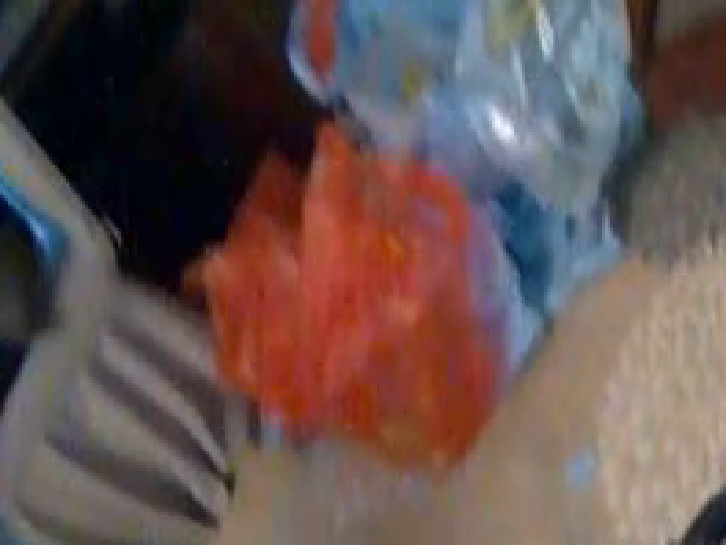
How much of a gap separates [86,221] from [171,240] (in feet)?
1.542

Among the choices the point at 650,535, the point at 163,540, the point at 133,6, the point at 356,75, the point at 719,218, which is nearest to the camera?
the point at 650,535

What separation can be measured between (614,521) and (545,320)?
1.000 feet

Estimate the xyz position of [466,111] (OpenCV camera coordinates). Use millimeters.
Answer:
(146, -167, 1242)

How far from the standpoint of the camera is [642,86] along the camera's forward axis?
3.545 feet

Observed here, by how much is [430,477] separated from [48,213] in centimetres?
87.0

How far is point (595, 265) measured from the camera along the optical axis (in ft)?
3.968

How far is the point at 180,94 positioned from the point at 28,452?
74.6 cm

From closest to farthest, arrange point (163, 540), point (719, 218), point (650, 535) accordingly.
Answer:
point (650, 535), point (719, 218), point (163, 540)

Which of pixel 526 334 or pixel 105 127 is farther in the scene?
pixel 105 127

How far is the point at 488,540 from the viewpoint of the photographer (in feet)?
3.695

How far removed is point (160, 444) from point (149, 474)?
4.6 cm

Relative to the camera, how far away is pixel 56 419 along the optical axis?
1.672 metres

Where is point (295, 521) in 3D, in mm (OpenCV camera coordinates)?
(-106, 315, 1543)

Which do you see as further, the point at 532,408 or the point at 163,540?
the point at 163,540

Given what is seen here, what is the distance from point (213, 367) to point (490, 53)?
0.853 m

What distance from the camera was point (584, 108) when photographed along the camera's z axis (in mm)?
1133

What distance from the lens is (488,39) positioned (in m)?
1.213

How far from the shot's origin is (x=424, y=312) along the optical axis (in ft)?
3.847

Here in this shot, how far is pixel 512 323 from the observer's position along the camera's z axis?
3.980 feet

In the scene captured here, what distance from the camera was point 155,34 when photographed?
6.900 ft

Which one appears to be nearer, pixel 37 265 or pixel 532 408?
pixel 532 408

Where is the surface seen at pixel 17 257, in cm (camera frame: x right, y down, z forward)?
(-59.5, -1.7, 173.3)
